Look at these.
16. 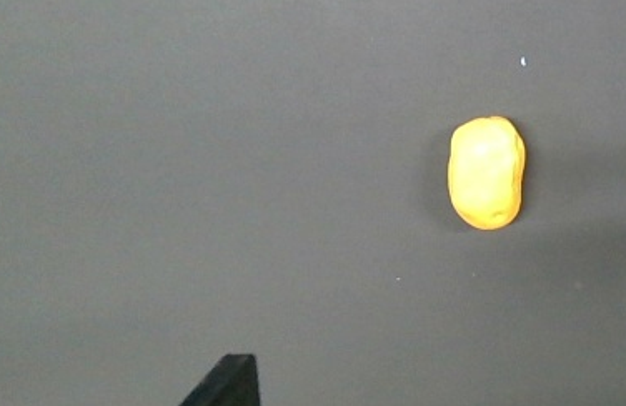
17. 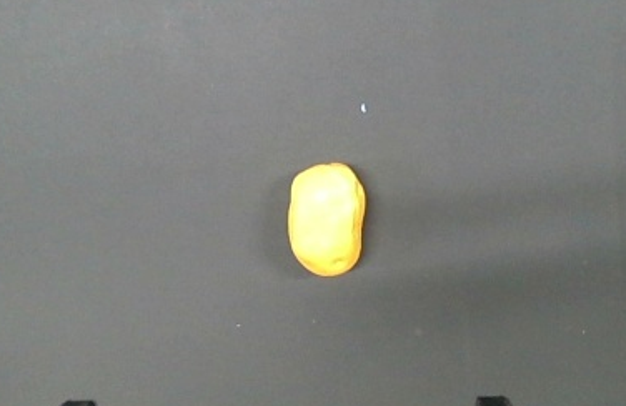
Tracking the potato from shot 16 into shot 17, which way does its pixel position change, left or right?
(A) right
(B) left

(B) left

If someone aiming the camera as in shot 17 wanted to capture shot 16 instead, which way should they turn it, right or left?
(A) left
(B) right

(A) left

